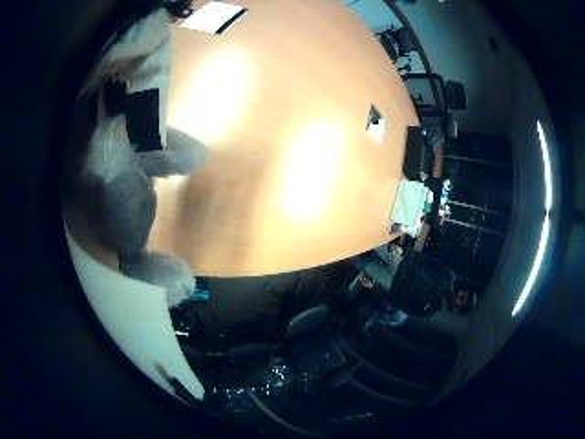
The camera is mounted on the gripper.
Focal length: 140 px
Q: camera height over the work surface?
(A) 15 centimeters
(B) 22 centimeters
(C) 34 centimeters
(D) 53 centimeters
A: (C)
